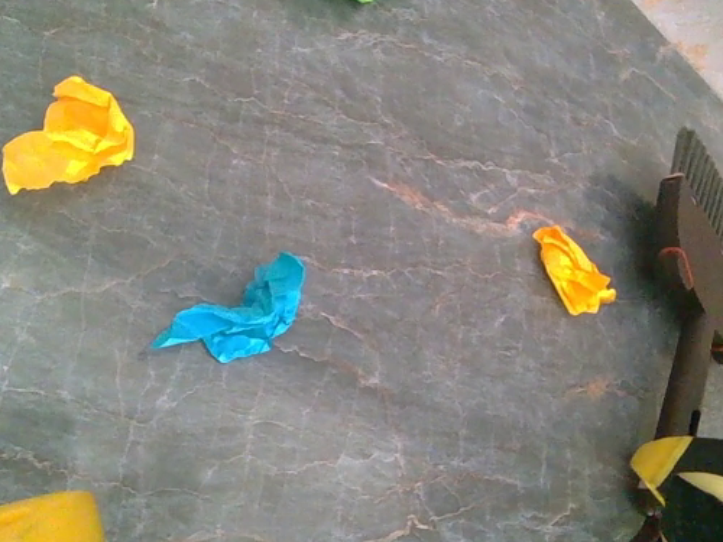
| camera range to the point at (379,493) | 251 mm |
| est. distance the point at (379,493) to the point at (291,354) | 74 mm |
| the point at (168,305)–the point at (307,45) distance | 155 mm |
